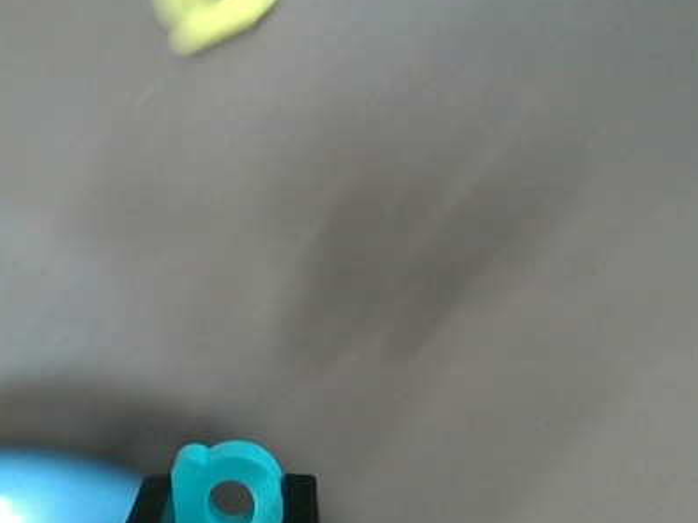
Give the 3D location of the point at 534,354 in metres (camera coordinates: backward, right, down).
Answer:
(-0.207, 0.054, 0.027)

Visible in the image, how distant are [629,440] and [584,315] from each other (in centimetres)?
4.5

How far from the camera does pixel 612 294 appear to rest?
0.203m

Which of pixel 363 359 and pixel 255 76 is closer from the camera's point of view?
pixel 255 76

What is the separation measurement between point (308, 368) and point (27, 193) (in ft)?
0.315

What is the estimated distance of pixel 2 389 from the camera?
20.2 centimetres

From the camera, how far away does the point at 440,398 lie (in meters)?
0.210

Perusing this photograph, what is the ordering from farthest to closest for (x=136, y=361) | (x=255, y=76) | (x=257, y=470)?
1. (x=136, y=361)
2. (x=255, y=76)
3. (x=257, y=470)

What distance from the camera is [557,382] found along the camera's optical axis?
8.28 inches

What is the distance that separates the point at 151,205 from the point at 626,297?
0.137 meters

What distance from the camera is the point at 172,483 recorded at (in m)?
0.143

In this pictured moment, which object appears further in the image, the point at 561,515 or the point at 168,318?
the point at 561,515

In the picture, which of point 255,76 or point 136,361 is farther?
point 136,361

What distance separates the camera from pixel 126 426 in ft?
0.680

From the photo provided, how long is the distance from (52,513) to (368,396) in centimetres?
10.8

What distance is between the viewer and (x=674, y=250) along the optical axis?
200mm

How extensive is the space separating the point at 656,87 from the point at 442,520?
0.142 metres

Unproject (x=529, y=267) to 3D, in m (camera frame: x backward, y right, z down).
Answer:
(-0.200, 0.050, 0.002)

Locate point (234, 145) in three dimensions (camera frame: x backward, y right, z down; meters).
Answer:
(-0.185, -0.032, -0.032)

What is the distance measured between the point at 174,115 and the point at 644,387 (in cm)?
15.7

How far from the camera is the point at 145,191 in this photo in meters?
0.187

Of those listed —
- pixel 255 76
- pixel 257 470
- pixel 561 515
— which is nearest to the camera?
pixel 257 470

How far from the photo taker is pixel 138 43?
0.176m
